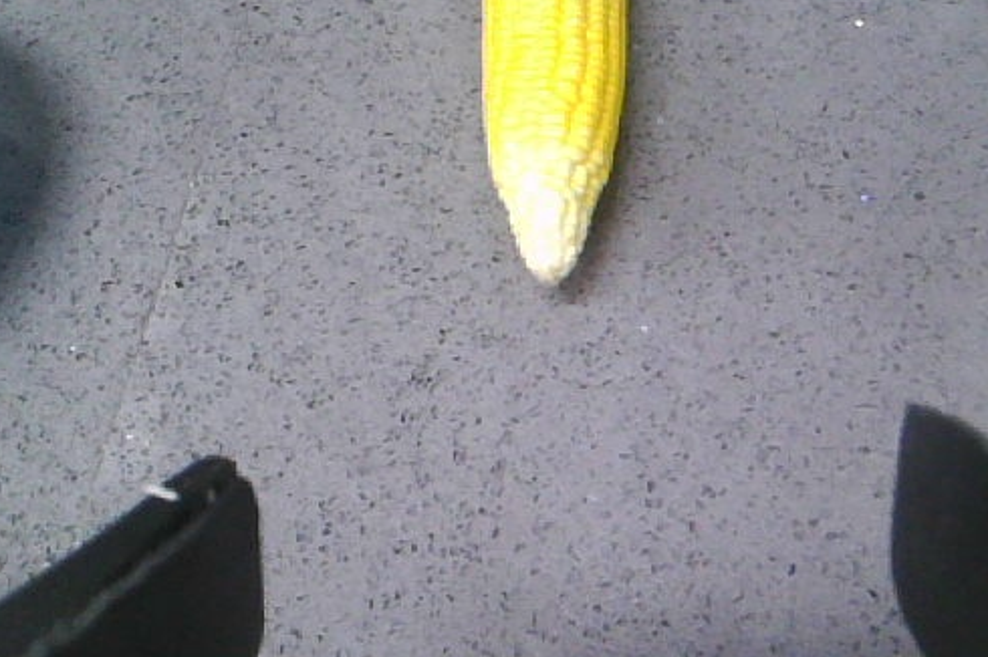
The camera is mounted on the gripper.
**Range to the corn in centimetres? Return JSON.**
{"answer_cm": 31.0}

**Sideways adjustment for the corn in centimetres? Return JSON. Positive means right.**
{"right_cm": -0.7}

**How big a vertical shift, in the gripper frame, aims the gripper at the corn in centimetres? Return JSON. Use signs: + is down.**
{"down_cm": -3.2}

